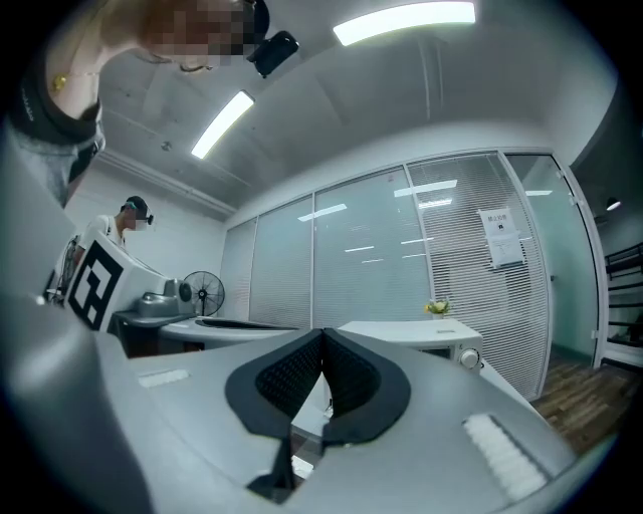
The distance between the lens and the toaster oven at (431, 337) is 0.29 m.
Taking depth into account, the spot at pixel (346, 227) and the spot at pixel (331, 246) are 0.24 m apart.
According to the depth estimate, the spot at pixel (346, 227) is 1.49 m from the camera.
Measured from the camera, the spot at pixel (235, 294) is 2.24 m away.
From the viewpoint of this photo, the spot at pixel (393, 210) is 1.28 m away.
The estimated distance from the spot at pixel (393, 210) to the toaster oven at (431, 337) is 1.21 m.
